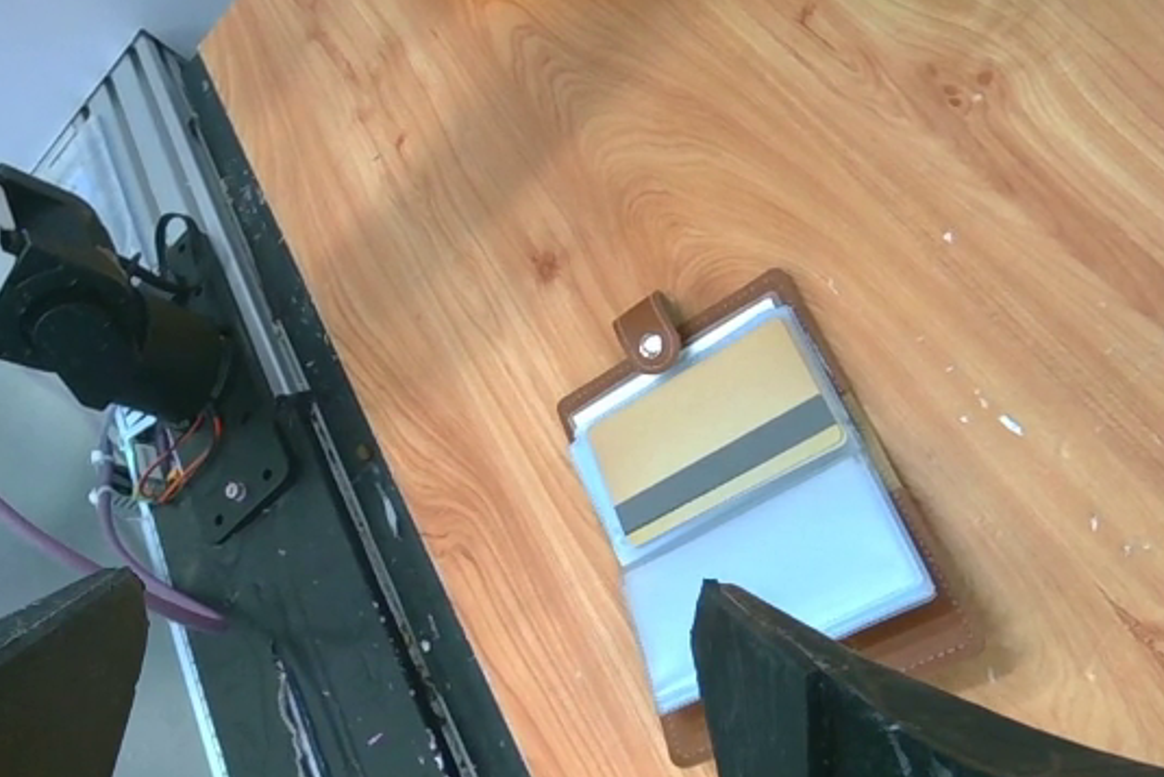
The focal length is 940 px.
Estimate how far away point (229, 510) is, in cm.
49.4
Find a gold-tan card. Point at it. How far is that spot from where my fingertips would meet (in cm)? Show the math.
Where the fingertips would meet: pixel (414, 595), depth ≈ 14.9 cm
Gold-tan card: pixel (725, 455), depth ≈ 33.6 cm
Ahead = object depth - fingertip depth = 33.6 - 14.9 = 18.7 cm
Right of the fingertips ≈ 10.5 cm
Down from the fingertips ≈ -2.8 cm
Total distance = √(ahead² + right² + down²) = √(18.7² + 10.5² + (-2.8)²) = 21.6 cm
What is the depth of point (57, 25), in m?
0.652
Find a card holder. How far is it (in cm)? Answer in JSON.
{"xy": [821, 566], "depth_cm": 29.5}
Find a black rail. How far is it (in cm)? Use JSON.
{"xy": [303, 597], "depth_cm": 46.0}
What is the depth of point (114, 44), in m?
0.679
